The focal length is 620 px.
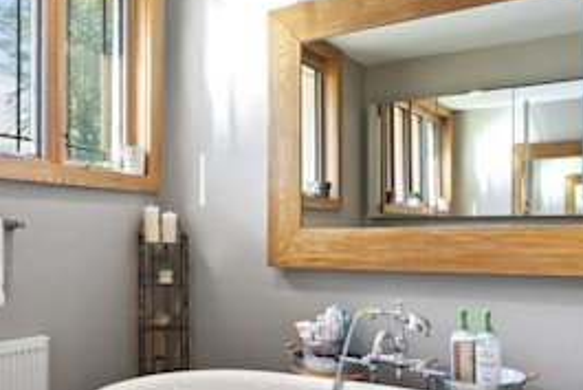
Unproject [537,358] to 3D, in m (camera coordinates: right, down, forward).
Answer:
(0.86, 0.58, 2.19)

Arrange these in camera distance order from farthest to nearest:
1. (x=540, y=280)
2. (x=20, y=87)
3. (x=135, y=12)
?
(x=135, y=12), (x=20, y=87), (x=540, y=280)

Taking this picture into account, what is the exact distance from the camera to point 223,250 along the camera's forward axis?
2.90m

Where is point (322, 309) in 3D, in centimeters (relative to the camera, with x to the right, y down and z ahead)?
(13, 50, 263)

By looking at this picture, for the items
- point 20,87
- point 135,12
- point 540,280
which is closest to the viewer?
point 540,280

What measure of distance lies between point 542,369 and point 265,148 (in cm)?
144

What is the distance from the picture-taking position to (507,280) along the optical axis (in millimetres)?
2269

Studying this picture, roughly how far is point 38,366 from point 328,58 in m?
1.76

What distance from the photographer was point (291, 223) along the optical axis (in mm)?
2697

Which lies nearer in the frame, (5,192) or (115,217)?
(5,192)

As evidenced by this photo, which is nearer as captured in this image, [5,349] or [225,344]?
[5,349]

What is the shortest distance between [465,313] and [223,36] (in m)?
1.69

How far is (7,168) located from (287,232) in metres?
1.17

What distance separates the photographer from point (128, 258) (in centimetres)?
290

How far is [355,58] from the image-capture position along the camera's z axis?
2.68 meters

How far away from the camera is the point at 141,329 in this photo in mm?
2874

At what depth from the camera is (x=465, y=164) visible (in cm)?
242

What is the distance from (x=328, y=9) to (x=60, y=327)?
175cm

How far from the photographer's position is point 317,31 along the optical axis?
2.70 meters

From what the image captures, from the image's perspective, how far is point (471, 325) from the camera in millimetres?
2325

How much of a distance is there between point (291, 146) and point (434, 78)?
2.10ft

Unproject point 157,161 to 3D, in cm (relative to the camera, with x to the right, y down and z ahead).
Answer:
(-68, -15, 308)
